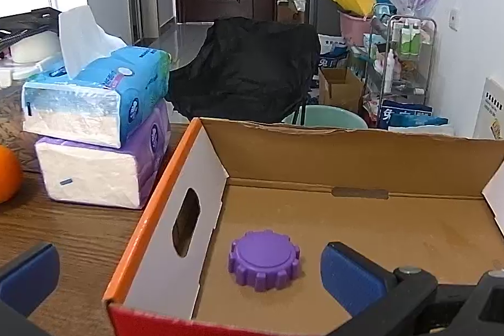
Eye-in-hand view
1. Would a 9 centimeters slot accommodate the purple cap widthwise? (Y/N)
Y
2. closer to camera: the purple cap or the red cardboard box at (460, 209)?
the purple cap
